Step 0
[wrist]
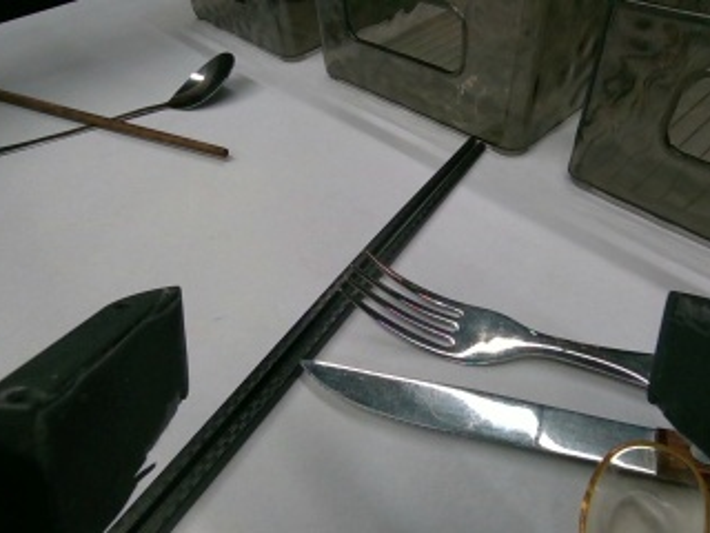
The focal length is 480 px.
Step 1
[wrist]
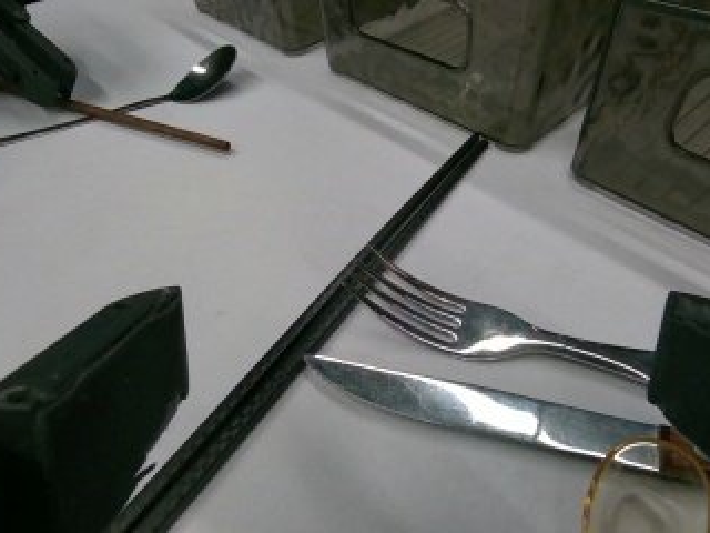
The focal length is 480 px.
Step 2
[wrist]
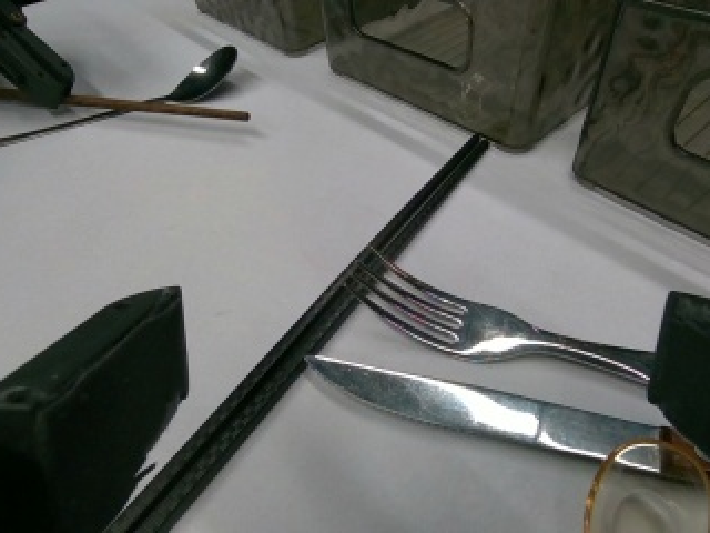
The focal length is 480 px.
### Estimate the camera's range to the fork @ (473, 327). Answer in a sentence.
From the viewpoint of this photo, the fork @ (473, 327) is 6.5 inches away.

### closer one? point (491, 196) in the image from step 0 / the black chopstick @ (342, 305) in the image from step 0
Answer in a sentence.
Of point (491, 196) in the image from step 0 and the black chopstick @ (342, 305) in the image from step 0, the camera is closer to the black chopstick @ (342, 305) in the image from step 0.

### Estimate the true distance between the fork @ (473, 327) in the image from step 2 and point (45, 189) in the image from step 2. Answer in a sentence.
The straight-line distance between the fork @ (473, 327) in the image from step 2 and point (45, 189) in the image from step 2 is 9.1 inches.

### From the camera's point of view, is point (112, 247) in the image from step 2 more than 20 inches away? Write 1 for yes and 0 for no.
0

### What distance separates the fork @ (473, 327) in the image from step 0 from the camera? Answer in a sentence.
The fork @ (473, 327) in the image from step 0 has a depth from the camera of 6.6 inches.

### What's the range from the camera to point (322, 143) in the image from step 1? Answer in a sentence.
Point (322, 143) in the image from step 1 sits 10.0 inches from the camera.

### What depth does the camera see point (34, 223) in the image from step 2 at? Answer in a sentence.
The depth of point (34, 223) in the image from step 2 is 9.4 inches.

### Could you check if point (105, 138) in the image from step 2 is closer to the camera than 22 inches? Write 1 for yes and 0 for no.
1

